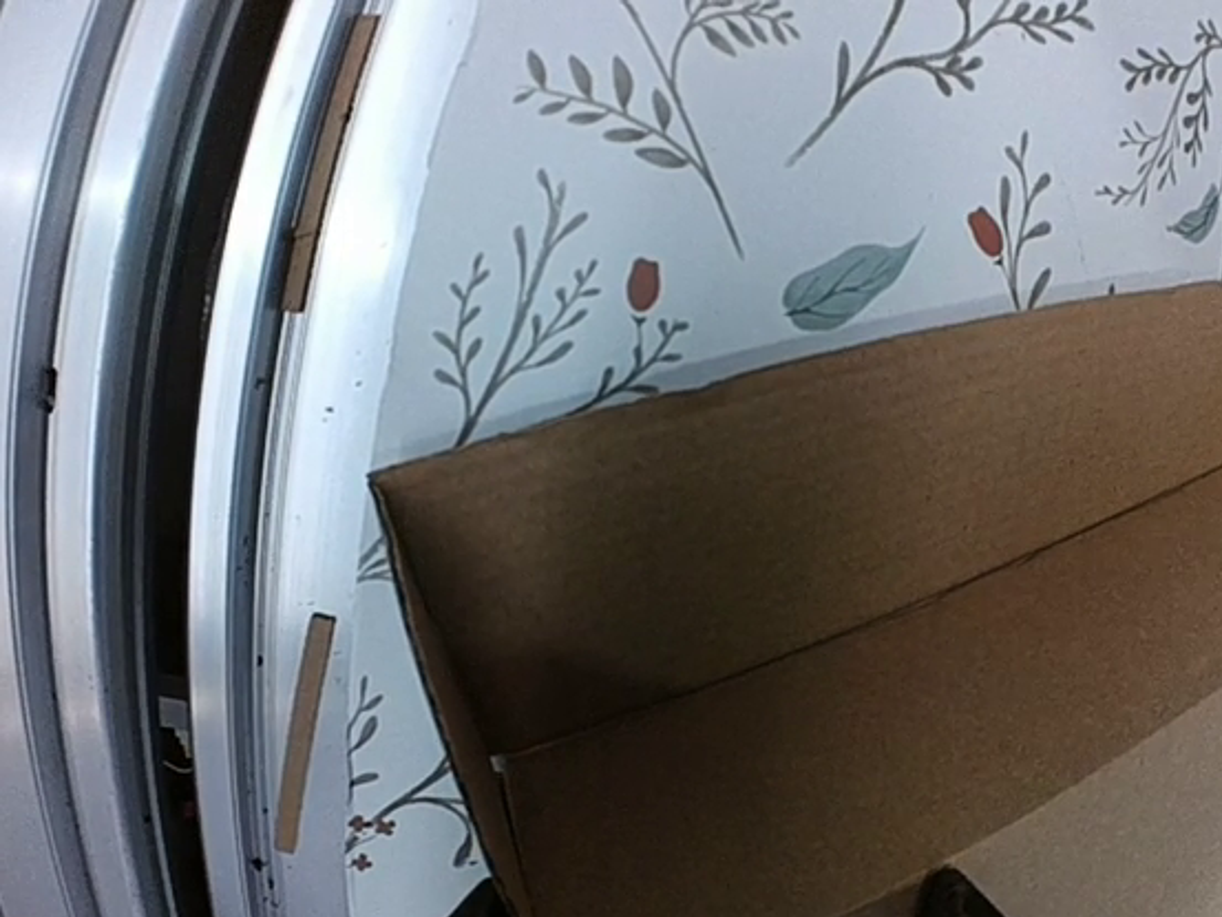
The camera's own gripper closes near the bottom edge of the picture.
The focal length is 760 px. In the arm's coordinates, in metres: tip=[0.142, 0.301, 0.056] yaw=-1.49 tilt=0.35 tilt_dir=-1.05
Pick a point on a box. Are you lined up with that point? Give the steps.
Box: pixel (1028, 602)
Spot straight below the gripper: (719, 915)
Error right in the picture ~ 0.079 m
Error up in the picture ~ 0.021 m
Picture right, in the arm's axes = (cos(yaw), sin(yaw)) = (cos(-1.49), sin(-1.49)) = (0.081, -0.997)
Picture up, in the arm's axes = (-sin(yaw), cos(yaw)) = (0.997, 0.081)
Move = error right * picture right + error up * picture up = 0.079 * (0.081, -0.997) + 0.021 * (0.997, 0.081) = (0.027, -0.077) m
New position = tip + move = (0.142, 0.301) + (0.027, -0.077) = (0.169, 0.224) m
Length of the move = sqrt(0.027**2 + (-0.077)**2) = 0.082 m
Lined up (within 0.02 m)? 0.082 >= 0.02, so no
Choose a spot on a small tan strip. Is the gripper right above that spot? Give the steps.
Small tan strip: pixel (321, 628)
Spot straight below the gripper: (719, 915)
Error right in the picture ~ -0.057 m
Error up in the picture ~ 0.023 m
Picture right, in the arm's axes = (cos(yaw), sin(yaw)) = (cos(-1.49), sin(-1.49)) = (0.081, -0.997)
Picture up, in the arm's axes = (-sin(yaw), cos(yaw)) = (0.997, 0.081)
Move = error right * picture right + error up * picture up = -0.057 * (0.081, -0.997) + 0.023 * (0.997, 0.081) = (0.018, 0.059) m
New position = tip + move = (0.142, 0.301) + (0.018, 0.059) = (0.160, 0.360) m
Length of the move = sqrt(0.018**2 + 0.059**2) = 0.062 m
Lined up (within 0.02 m)? 0.062 >= 0.02, so no
